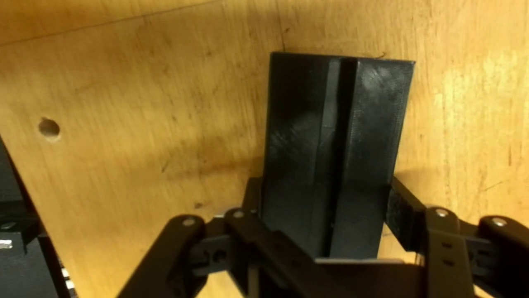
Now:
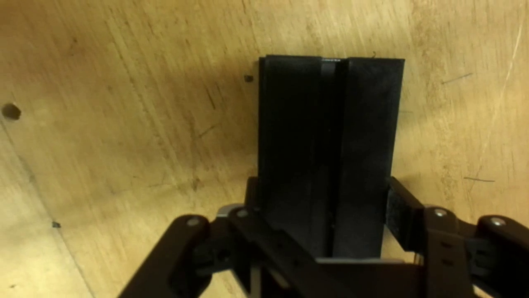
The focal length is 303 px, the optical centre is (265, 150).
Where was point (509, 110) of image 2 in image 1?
out of view
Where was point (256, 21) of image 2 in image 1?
out of view
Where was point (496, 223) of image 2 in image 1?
on the gripper
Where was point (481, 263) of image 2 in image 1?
on the gripper
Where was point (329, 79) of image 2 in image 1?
moved
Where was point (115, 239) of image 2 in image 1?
hidden
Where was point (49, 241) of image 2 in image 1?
hidden
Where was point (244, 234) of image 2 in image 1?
on the gripper
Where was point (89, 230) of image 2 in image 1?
hidden
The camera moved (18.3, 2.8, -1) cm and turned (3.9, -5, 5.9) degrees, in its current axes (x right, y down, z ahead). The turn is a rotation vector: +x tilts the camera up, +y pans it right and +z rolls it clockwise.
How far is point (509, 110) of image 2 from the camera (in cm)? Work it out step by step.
In image 1: out of view, so can't triangulate
Depth by eye ≈ 17.3 cm
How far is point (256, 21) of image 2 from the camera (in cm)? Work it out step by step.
In image 1: out of view, so can't triangulate
Depth by eye ≈ 16.0 cm
